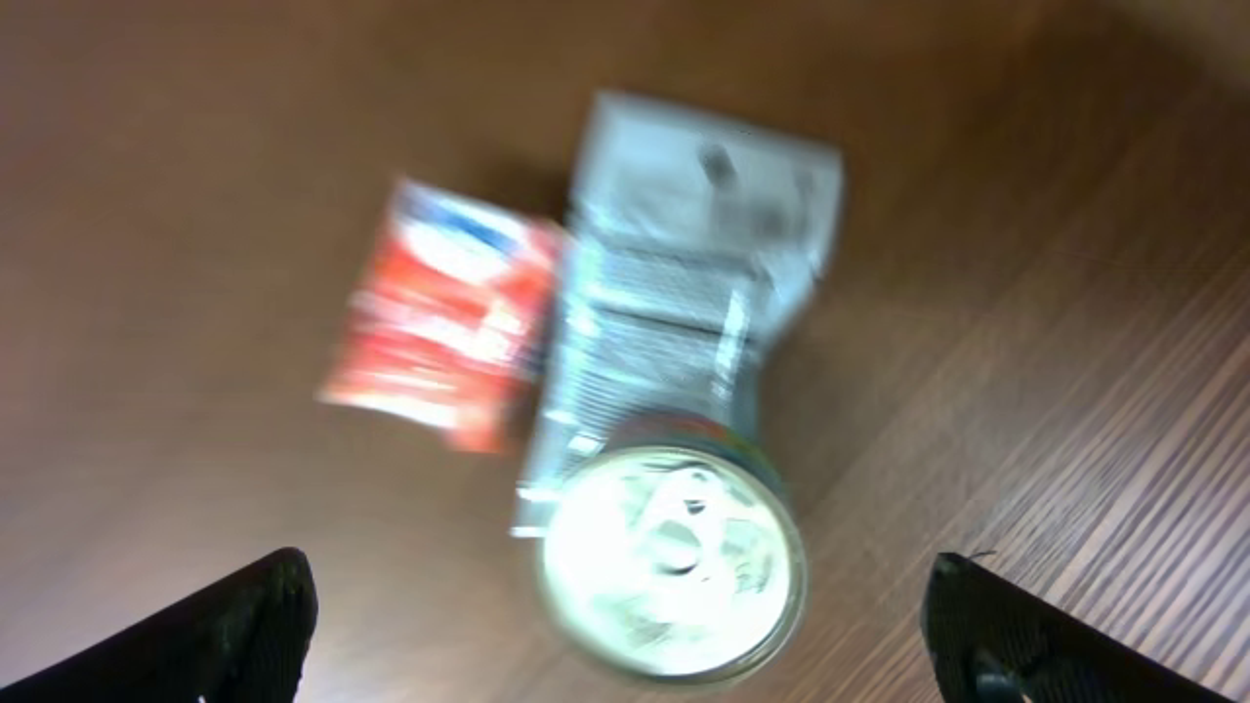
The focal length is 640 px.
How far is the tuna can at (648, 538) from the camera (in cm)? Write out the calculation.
Real size: about 7.2 cm
Endpoints: (559, 502), (803, 602)
Size in pixels = sqrt((803 - 559)^2 + (602 - 502)^2) = 264 px
Distance = focal length * real size / size in pixels = 640 * 7.2 / 264 = 17.5 cm
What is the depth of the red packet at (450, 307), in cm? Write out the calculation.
Real size: about 7.0 cm
Endpoints: (414, 419), (484, 204)
Size in pixels = sqrt((484 - 414)^2 + (419 - 204)^2) = 226 px
Distance = focal length * real size / size in pixels = 640 * 7.0 / 226 = 19.8 cm
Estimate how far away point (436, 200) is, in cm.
19.5
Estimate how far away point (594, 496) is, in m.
0.18
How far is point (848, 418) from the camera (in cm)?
21.8
